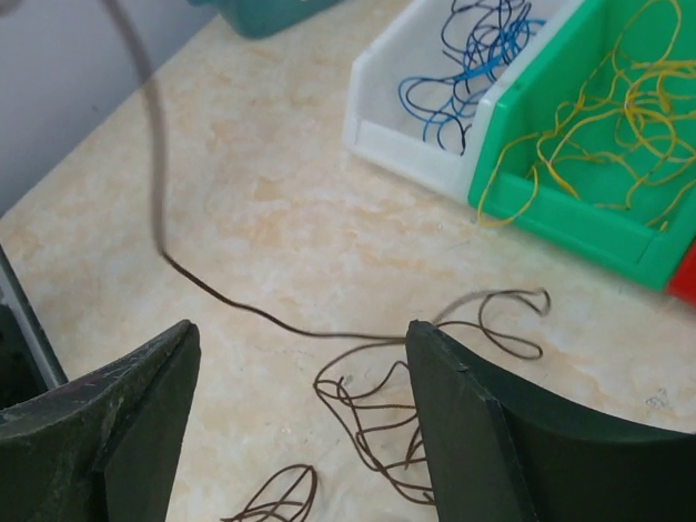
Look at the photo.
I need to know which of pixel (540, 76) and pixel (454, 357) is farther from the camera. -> Pixel (540, 76)
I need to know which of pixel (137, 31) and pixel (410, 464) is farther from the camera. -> Pixel (137, 31)
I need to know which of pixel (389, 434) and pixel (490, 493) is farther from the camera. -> Pixel (389, 434)
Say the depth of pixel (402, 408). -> Around 29.7 centimetres
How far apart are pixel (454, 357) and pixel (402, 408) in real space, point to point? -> Around 20.0 centimetres
